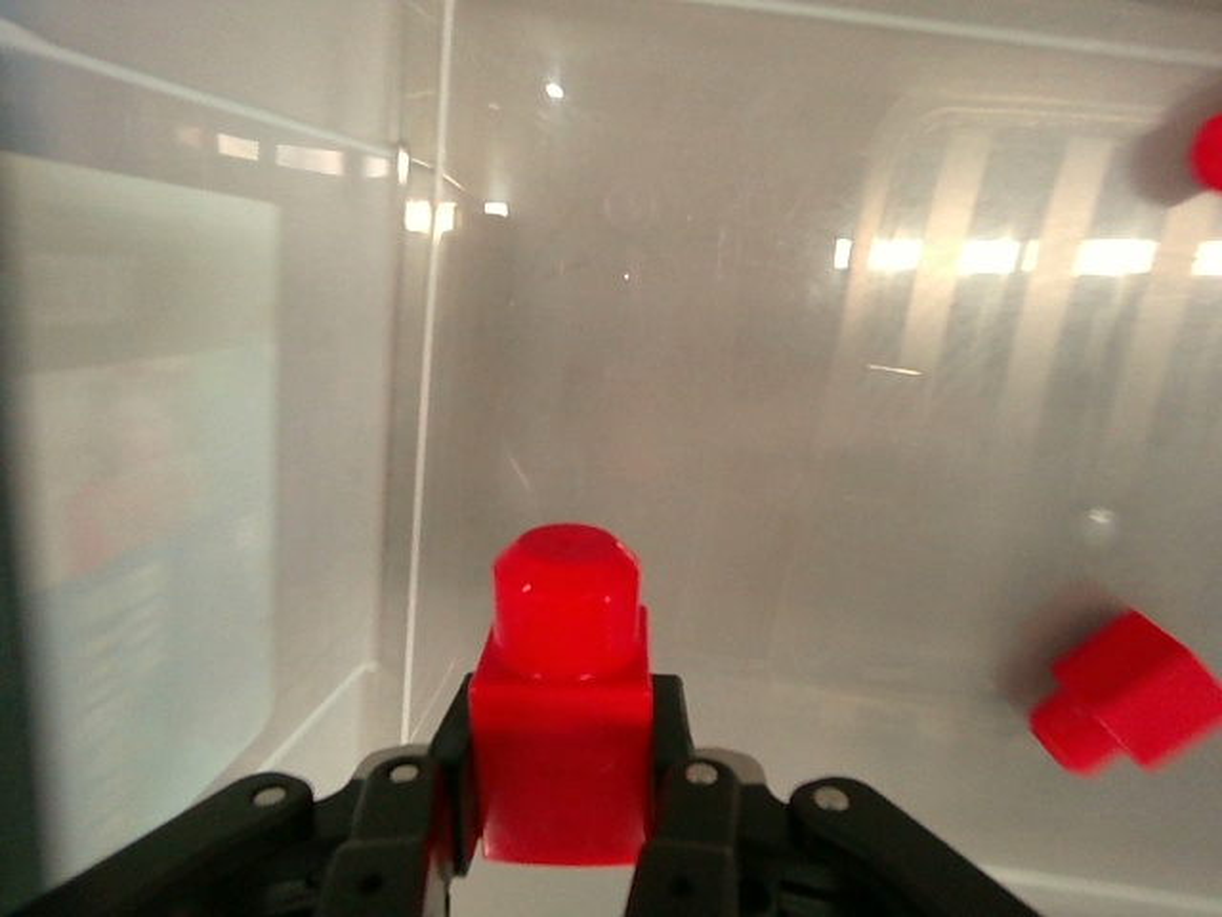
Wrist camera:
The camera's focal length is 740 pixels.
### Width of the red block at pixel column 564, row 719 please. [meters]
Approx. 0.031 meters

